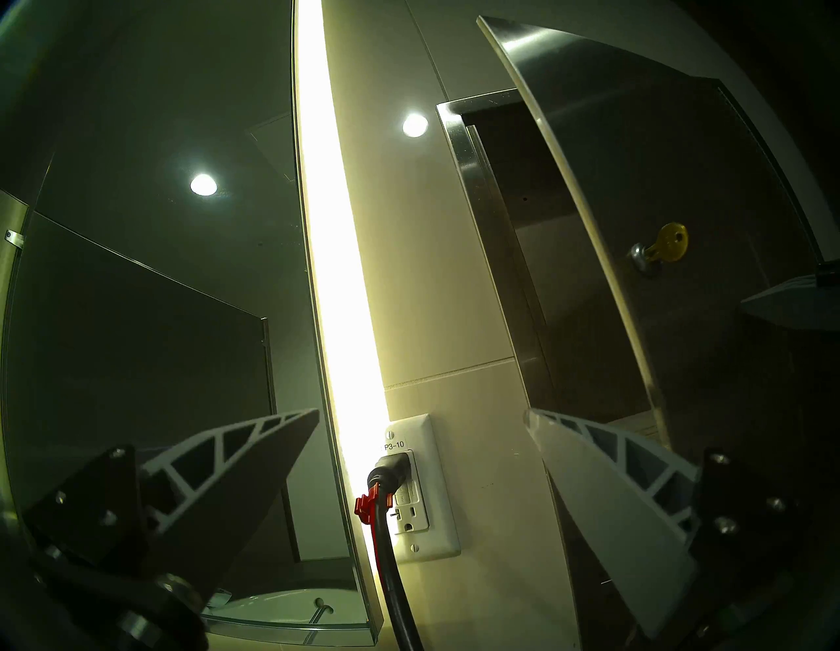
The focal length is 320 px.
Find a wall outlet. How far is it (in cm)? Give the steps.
Location: (422, 491)
Endpoints: (400, 420), (429, 559)
Apparent size = √((429 − 400)² + (559 − 420)²) = 142 px
Real size ≈ 12.1 cm
Distance from the camera = focal length × real size ÷ apparent size = 320 × 12.1 ÷ 142 = 27.3 cm
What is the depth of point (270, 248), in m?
1.518
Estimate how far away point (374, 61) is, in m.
0.388
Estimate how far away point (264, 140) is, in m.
1.348
